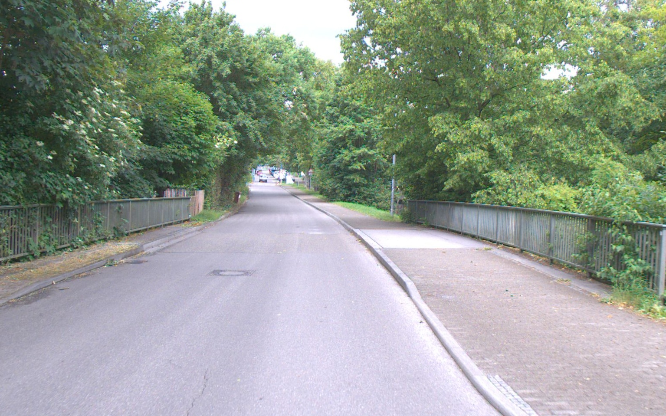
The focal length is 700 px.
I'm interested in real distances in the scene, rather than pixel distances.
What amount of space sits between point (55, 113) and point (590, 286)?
31.5ft

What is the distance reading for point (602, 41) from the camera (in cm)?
2351

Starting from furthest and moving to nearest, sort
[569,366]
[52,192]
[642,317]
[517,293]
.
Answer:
[52,192]
[517,293]
[642,317]
[569,366]

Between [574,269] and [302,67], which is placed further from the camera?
[302,67]

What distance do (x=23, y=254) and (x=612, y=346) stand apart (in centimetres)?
1021

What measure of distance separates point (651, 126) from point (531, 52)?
7.67 metres

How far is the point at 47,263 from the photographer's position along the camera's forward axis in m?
12.9

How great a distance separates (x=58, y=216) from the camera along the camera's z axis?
14.2 m

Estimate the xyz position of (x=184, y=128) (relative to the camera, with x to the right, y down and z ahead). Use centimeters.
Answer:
(-591, -301, 2801)

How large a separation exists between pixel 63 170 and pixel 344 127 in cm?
4655

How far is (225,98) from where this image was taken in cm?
3813

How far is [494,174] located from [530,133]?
2.85 m

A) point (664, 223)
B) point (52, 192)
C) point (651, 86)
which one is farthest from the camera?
point (651, 86)

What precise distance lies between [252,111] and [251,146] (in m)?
3.12

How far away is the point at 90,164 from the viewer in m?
14.6

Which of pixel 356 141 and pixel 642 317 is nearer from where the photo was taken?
pixel 642 317

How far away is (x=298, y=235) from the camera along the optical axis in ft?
76.5

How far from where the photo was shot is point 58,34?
33.2 feet

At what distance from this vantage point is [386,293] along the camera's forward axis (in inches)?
408

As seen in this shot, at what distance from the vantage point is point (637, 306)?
895 cm

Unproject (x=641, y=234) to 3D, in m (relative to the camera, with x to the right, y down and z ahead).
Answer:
(4.33, 0.36, 9.73)

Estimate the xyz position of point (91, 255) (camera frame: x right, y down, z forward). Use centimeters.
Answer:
(-487, 92, 1430)

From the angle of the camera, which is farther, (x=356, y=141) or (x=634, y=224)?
(x=356, y=141)
